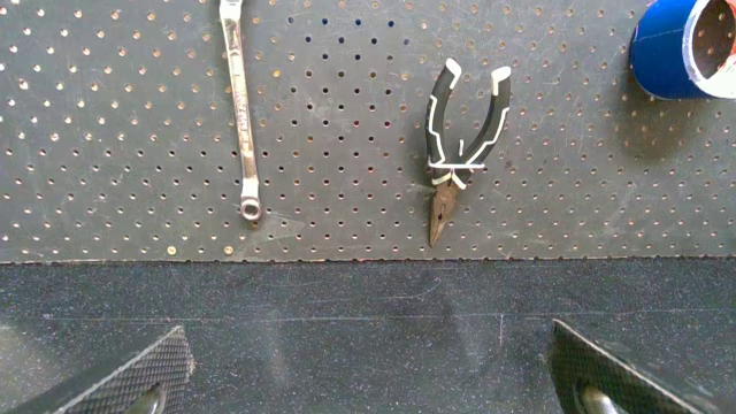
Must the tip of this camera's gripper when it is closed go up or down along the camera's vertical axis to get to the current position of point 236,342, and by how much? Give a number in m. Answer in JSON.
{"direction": "down", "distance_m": 0.064}

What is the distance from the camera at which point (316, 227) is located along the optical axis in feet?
1.134

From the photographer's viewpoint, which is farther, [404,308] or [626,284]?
[626,284]

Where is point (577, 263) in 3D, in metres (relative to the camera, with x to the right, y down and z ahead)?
(0.216, 0.055, 0.367)

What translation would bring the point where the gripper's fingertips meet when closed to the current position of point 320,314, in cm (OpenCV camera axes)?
(-3.2, 5.0, 20.4)

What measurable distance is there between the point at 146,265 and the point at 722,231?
0.560m

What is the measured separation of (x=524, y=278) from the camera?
346mm

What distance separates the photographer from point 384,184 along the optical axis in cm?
33.5

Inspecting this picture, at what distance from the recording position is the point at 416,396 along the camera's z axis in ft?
0.798

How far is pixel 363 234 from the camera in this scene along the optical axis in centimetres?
35.1

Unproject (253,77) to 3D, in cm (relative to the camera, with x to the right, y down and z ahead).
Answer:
(-8.5, -10.4, 29.8)

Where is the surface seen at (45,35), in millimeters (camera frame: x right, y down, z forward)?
(-237, -130, 279)

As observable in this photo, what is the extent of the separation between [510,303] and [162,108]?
1.089 feet

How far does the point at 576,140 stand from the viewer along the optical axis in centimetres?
32.9

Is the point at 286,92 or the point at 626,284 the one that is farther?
the point at 626,284

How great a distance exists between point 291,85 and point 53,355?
262 millimetres

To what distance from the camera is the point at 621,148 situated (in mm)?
333

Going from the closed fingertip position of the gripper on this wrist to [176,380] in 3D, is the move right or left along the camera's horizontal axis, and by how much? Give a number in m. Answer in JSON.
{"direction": "left", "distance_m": 0.045}

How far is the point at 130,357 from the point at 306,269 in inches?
10.78

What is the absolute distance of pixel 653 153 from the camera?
336 millimetres

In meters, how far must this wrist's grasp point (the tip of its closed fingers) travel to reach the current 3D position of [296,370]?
0.182

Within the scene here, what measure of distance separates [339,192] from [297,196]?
0.125 feet

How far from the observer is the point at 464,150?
1.073 ft

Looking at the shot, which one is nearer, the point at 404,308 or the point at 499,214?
the point at 404,308

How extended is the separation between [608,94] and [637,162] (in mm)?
73
